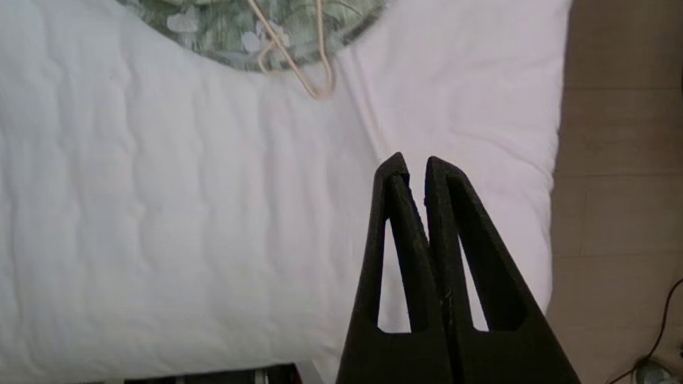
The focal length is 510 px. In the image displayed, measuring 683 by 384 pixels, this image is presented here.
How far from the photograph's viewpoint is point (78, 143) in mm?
513

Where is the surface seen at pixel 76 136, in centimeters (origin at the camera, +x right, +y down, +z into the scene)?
(-25.2, -5.3, 51.1)

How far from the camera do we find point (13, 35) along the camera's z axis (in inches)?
19.25

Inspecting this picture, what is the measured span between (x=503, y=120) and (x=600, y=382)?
3.520 ft

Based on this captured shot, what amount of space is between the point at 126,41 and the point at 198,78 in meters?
0.072

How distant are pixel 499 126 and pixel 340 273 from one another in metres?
0.227

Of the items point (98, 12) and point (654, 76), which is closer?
point (98, 12)

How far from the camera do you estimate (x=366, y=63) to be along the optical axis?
0.494 m

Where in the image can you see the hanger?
[319, 92]

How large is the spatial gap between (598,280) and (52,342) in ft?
3.715

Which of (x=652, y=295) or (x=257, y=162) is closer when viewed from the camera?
(x=257, y=162)

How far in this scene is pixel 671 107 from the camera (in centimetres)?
109.6

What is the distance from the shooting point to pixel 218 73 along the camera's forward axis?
500 millimetres

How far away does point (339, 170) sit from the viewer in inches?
20.53

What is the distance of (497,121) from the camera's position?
0.519 meters

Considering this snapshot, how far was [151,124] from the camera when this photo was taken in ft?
1.670

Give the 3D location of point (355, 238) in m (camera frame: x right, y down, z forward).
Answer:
(0.015, 0.049, 0.541)
